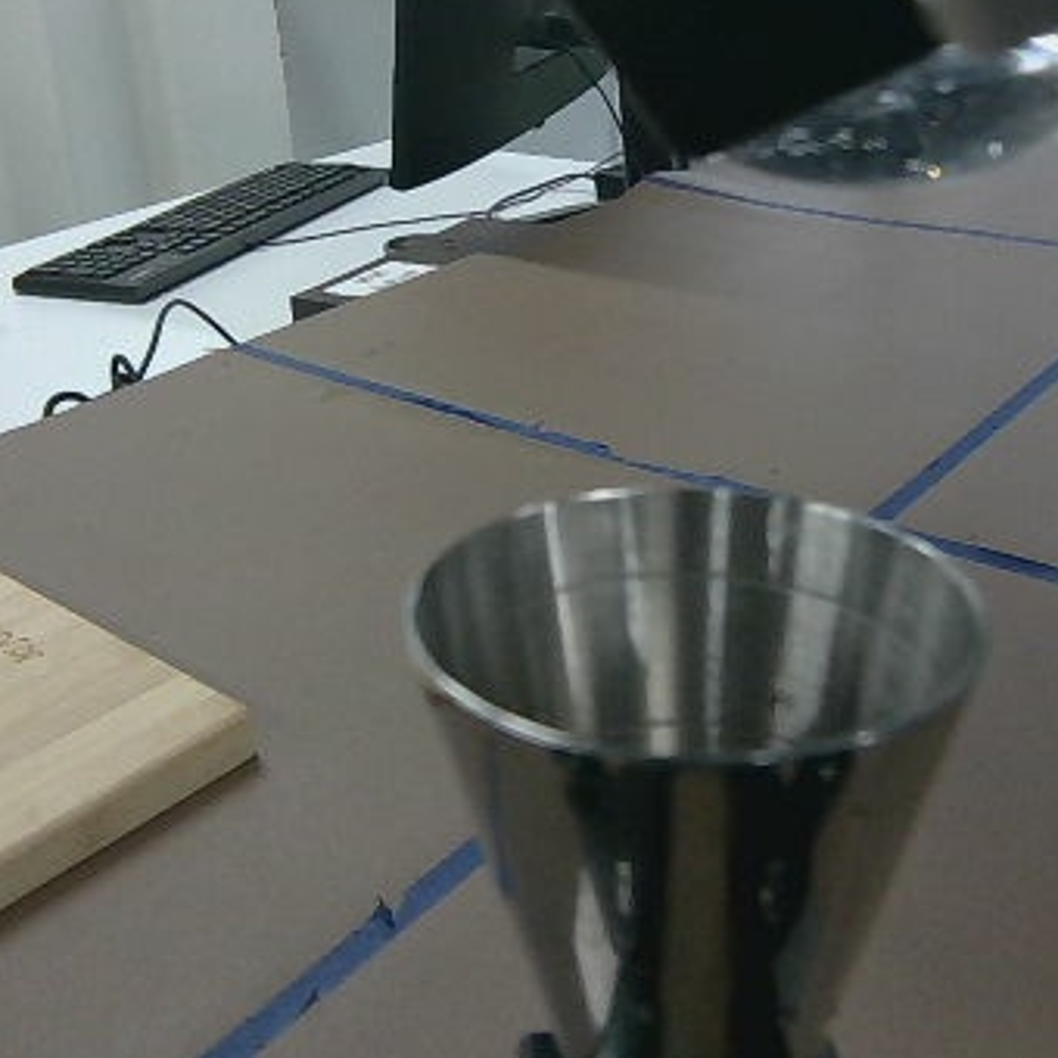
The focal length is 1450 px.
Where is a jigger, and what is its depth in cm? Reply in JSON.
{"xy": [698, 692], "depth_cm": 15.2}
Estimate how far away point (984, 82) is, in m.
0.11
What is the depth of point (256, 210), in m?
1.46
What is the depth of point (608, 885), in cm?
11.2
